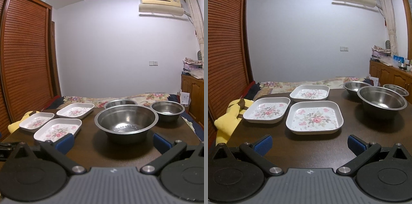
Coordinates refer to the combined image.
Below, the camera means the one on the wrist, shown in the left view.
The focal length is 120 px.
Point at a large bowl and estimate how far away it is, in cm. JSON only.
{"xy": [126, 120], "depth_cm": 39.7}
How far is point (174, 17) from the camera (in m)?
1.69
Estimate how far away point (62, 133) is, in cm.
36.9
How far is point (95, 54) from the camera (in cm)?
216.3
